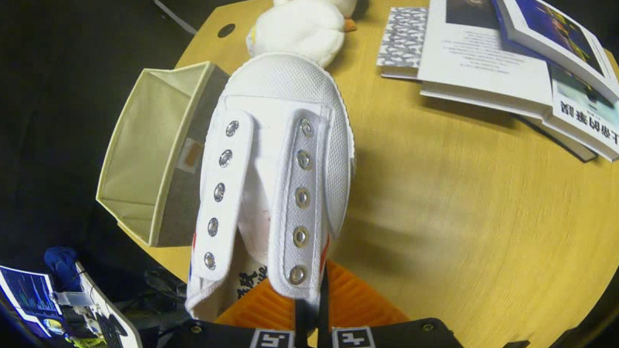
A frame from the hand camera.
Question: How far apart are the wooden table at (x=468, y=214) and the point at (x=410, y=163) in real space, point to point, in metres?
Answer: 0.113 metres

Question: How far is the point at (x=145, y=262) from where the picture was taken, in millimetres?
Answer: 1047 millimetres

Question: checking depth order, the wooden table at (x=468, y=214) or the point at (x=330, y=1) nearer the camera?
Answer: The wooden table at (x=468, y=214)

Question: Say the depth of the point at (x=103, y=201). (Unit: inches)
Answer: 12.8 inches

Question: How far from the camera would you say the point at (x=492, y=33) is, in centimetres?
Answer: 21.3 centimetres

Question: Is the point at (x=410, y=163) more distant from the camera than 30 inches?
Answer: No

